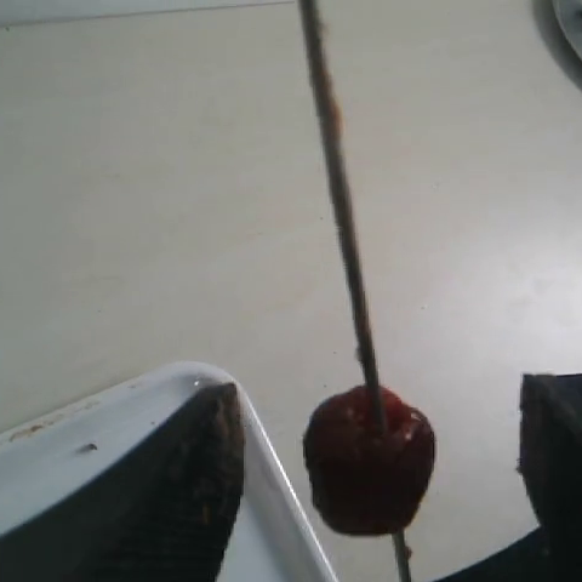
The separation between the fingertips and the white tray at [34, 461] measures 7.7 inches.
